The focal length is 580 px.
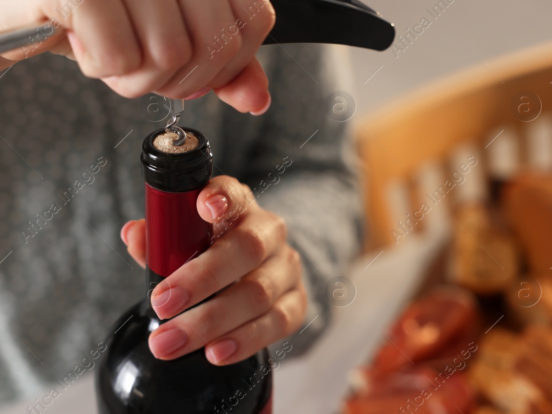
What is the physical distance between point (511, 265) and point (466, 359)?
14cm

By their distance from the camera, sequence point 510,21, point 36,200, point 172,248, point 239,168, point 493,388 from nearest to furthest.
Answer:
1. point 172,248
2. point 493,388
3. point 36,200
4. point 239,168
5. point 510,21

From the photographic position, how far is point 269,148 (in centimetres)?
77

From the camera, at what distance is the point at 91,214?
670mm

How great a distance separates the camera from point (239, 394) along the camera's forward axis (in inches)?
12.9

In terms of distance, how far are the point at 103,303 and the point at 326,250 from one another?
0.29 m

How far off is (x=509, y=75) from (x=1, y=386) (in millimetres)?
832

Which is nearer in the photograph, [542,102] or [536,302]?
[536,302]

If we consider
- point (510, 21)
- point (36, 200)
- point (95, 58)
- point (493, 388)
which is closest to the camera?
point (95, 58)

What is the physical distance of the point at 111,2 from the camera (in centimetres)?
20

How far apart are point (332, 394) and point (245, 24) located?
1.50 feet

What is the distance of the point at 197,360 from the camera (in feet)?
1.07

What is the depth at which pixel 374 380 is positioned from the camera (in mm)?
558

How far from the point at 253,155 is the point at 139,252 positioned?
0.46 m

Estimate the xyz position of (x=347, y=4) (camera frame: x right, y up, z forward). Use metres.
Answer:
(0.03, 0.09, 0.25)

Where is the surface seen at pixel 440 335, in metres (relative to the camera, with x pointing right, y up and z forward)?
(0.16, -0.13, 0.59)

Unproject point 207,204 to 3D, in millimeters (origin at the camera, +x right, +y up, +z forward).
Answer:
(-31, 1, 262)

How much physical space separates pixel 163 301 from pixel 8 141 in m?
0.40

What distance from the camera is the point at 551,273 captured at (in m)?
0.62

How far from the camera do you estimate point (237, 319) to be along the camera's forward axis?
34 cm

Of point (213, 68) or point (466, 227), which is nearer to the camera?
point (213, 68)

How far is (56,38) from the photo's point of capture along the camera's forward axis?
224 mm

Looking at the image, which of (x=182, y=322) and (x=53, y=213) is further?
(x=53, y=213)
